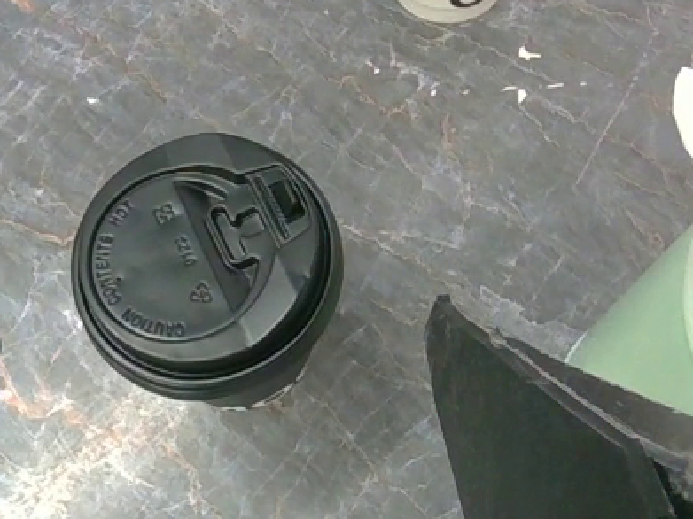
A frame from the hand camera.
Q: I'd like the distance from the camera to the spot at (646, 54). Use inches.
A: 16.0 in
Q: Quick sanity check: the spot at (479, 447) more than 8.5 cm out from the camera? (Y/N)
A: Y
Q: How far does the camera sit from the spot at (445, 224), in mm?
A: 371 mm
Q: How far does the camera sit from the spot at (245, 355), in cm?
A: 23.0 cm
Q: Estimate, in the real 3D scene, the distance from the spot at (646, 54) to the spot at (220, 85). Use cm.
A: 21.4 cm
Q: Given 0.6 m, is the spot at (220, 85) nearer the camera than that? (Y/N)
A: Y
